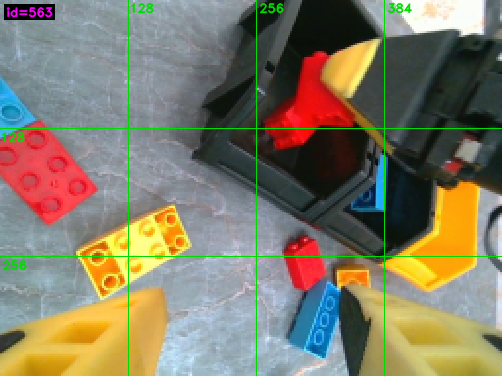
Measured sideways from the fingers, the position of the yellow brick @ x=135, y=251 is 70 mm to the left.
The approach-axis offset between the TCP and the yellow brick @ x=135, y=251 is 82 mm.
